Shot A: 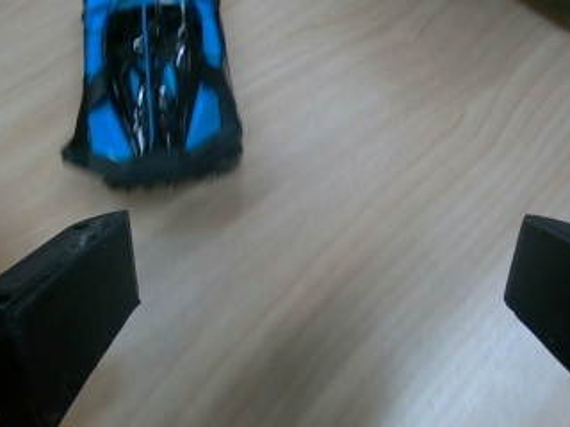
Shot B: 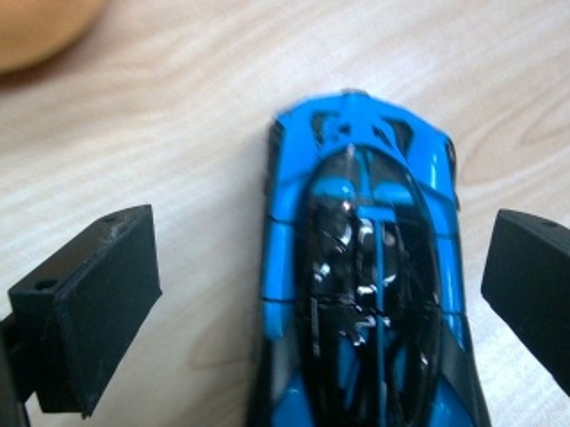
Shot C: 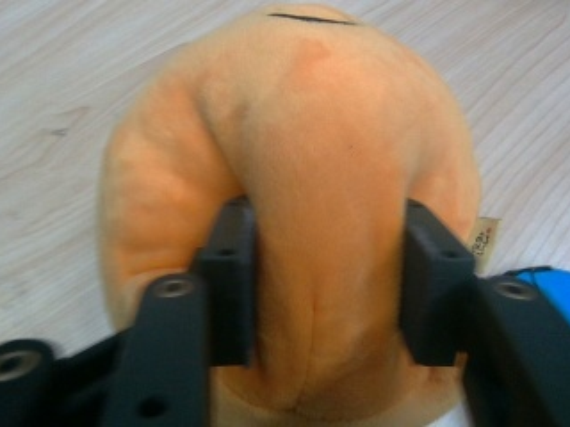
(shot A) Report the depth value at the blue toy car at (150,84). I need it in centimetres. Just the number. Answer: 16.4
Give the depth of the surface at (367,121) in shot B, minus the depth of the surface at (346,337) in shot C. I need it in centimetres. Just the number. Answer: 5.4
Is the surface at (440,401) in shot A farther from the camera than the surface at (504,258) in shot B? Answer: Yes.
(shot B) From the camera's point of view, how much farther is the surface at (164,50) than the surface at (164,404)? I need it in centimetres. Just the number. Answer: 5.5
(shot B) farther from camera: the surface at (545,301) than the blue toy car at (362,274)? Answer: No.
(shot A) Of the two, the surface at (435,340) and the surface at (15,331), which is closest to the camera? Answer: surface at (15,331)
